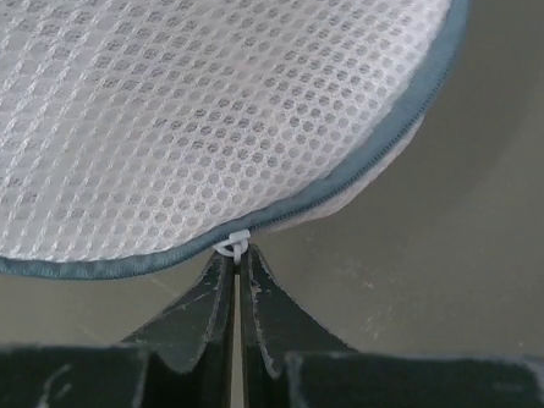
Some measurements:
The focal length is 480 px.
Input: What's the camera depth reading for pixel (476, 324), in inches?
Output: 8.8
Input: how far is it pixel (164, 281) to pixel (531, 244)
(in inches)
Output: 6.7
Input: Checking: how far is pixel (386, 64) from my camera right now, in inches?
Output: 5.1
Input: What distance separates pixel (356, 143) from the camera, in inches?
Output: 5.2
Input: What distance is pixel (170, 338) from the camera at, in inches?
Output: 3.1
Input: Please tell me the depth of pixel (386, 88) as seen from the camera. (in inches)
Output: 5.2
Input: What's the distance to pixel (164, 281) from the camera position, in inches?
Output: 8.9
